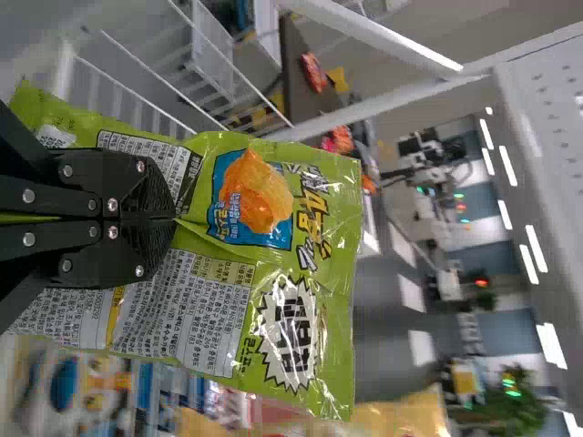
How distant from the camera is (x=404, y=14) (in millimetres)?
1788

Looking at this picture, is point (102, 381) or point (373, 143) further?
point (373, 143)

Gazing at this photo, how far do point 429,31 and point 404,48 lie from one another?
1685 millimetres

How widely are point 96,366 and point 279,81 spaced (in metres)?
1.448

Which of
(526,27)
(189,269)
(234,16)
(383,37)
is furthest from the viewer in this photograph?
(234,16)

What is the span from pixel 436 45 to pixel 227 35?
137.1 cm

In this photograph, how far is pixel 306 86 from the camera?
150.5cm

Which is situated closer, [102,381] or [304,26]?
[102,381]

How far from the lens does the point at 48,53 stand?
330 mm

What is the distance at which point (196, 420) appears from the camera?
326 mm

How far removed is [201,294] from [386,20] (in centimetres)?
202.9

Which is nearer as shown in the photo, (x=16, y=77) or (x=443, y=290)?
(x=16, y=77)

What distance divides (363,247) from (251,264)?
2085 mm

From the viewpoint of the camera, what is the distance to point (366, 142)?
173.1 cm

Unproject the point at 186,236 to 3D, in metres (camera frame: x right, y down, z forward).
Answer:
(-0.053, 0.010, 0.174)

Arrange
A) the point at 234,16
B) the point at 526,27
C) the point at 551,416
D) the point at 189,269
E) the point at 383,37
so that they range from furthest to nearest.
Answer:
the point at 551,416 > the point at 234,16 > the point at 526,27 > the point at 383,37 > the point at 189,269

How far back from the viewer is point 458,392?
21.141 feet

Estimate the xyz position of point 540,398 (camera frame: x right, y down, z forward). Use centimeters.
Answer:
(408.6, 304.6, 593.3)

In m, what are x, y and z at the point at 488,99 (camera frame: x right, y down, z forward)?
(1.154, -0.700, 2.129)

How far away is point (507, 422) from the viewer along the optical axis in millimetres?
6085

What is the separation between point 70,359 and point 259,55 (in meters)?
2.144

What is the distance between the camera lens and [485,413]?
20.508 feet

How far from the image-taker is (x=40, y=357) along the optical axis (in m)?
0.403
